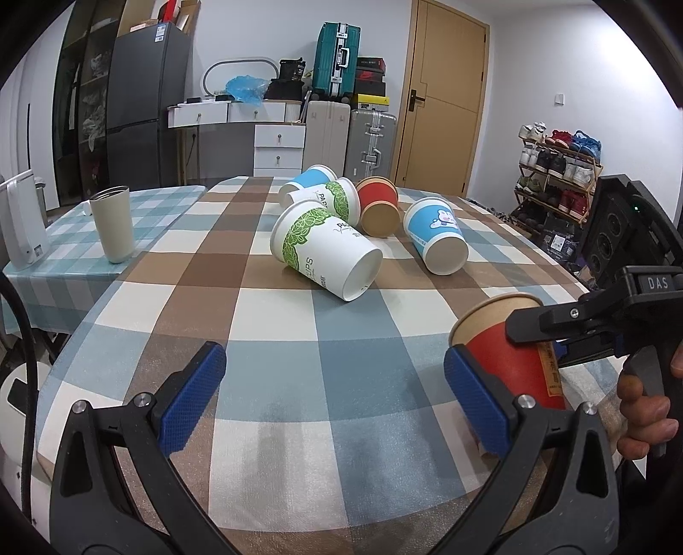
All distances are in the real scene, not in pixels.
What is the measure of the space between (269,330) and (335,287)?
70mm

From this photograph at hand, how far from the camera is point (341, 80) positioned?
5.639ft

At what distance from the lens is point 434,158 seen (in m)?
2.801

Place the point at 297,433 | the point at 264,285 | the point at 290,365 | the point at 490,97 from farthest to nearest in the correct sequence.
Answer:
1. the point at 490,97
2. the point at 264,285
3. the point at 290,365
4. the point at 297,433

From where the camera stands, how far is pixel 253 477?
104 mm

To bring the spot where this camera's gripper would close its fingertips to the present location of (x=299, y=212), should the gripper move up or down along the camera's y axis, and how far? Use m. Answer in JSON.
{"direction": "up", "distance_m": 0.093}

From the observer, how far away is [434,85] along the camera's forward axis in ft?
7.831

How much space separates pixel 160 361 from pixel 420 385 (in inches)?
7.74

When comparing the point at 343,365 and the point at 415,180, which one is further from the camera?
the point at 415,180

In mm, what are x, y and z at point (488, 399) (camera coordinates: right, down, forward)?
(52, 44, 70)

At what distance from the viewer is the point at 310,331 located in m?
0.215

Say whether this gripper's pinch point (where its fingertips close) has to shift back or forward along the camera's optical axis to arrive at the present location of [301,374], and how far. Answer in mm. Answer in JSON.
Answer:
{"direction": "forward", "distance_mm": 45}

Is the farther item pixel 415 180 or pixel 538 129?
pixel 415 180

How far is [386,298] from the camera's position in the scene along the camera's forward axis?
26.8 centimetres

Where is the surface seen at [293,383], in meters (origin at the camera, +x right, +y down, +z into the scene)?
(-0.028, 0.077, 0.167)

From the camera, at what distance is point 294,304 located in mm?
242

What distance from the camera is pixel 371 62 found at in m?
1.808

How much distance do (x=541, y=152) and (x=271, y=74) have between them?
254.6cm

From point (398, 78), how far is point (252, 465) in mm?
3232

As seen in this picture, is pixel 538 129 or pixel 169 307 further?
pixel 538 129

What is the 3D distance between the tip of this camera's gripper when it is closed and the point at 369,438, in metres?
0.072

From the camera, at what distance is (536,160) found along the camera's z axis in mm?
1617

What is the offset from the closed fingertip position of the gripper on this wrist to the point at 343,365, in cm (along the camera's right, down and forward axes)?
(0.7, 3.6, 5.7)

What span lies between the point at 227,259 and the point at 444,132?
10.660 feet

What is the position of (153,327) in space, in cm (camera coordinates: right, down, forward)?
(-15.7, 4.8, 18.4)

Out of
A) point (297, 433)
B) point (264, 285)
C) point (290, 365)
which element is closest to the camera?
point (297, 433)

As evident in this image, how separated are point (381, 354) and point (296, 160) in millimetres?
2023
